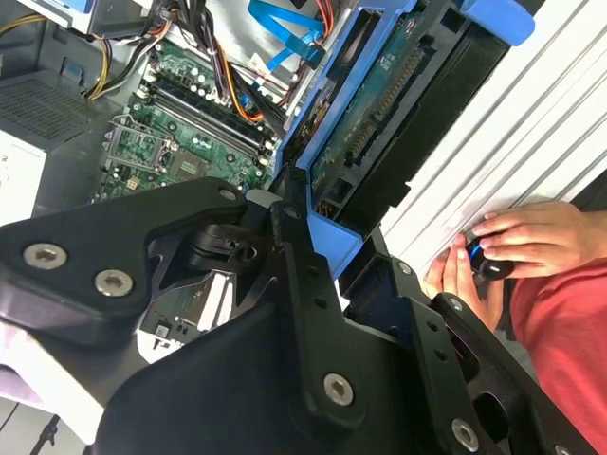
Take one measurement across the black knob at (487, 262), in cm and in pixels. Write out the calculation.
True size ≈ 6.3 cm
Edge pixels: (466, 246), (506, 276)
Size in pixels = √((506 − 466)² + (276 − 246)²) = 50 px
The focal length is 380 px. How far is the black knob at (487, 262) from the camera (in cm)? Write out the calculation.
Distance = focal length × true size ÷ size in pixels = 380 × 6.3 ÷ 50 = 47.9 cm
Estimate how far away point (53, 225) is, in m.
0.075
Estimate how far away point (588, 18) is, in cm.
39.0
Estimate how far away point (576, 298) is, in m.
0.679
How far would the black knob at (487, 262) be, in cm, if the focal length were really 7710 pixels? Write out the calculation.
Distance = focal length × true size ÷ size in pixels = 7710 × 6.3 ÷ 50 = 971.5 cm
